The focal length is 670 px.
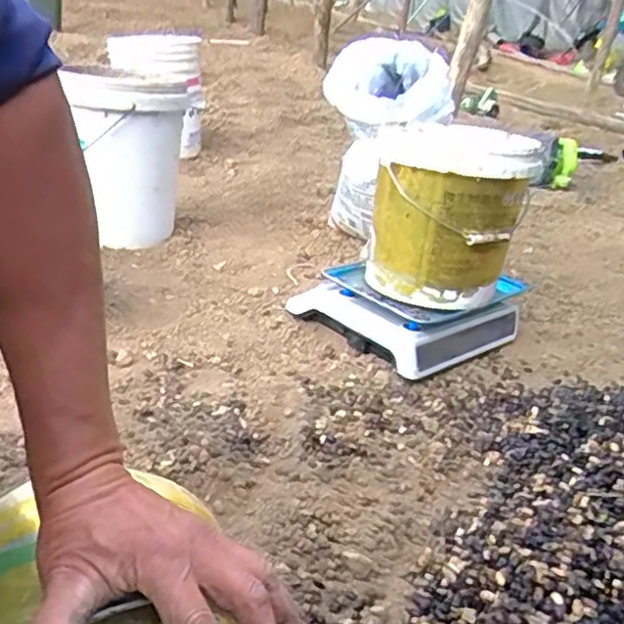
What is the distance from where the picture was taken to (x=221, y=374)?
1.110m

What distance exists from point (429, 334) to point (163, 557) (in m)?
0.853

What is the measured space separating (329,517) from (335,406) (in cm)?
28.4

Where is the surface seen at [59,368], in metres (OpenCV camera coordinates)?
(-0.146, 0.032, 0.376)

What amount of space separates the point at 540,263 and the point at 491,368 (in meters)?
0.867

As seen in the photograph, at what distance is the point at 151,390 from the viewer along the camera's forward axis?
101.1 cm

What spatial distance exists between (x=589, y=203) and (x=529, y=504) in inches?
74.67

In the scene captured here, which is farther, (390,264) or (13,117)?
(390,264)

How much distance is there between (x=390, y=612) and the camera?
2.274 ft

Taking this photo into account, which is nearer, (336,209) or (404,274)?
(404,274)

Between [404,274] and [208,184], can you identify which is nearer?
[404,274]

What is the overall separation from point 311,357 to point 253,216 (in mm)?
820

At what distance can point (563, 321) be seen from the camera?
1556mm

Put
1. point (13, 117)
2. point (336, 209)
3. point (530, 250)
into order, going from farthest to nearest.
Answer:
point (530, 250), point (336, 209), point (13, 117)

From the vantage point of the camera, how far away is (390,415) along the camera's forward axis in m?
1.060

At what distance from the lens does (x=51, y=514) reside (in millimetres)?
366

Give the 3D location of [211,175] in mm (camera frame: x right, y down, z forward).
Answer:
(-372, -502, 2480)

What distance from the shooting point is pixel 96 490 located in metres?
0.376

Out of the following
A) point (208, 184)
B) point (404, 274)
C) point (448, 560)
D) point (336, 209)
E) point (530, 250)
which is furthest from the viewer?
point (208, 184)

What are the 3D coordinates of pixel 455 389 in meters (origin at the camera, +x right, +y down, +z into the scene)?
(0.243, 0.133, 1.146)

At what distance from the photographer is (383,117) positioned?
1494mm

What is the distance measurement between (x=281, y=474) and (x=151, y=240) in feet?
3.200

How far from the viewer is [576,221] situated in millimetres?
2544
